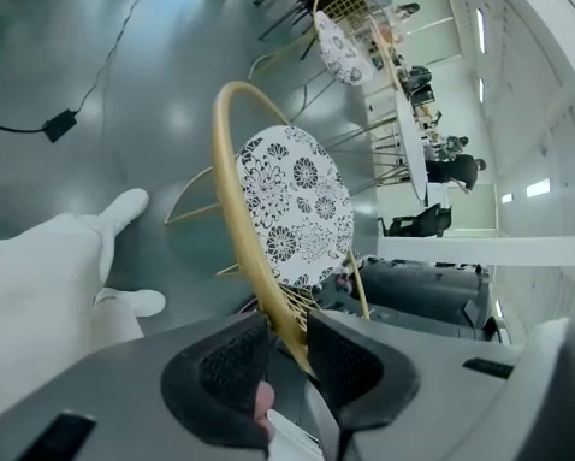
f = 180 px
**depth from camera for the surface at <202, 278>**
30 in.

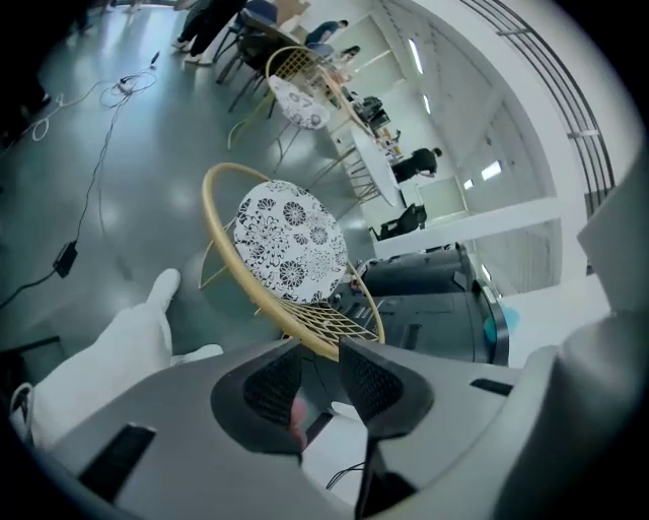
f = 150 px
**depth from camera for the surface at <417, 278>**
40 in.

